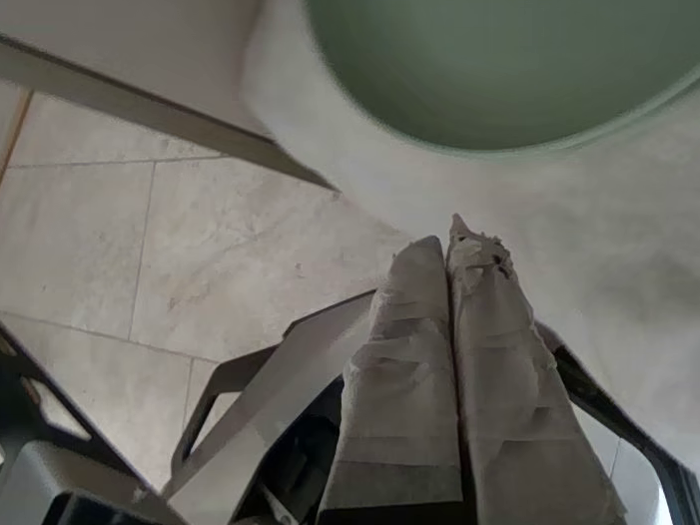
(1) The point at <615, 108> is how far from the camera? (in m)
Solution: 0.19 metres
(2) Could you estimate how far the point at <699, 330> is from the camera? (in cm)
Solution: 18 centimetres
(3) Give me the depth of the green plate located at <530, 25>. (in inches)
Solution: 9 inches
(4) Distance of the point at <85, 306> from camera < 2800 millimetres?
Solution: Yes
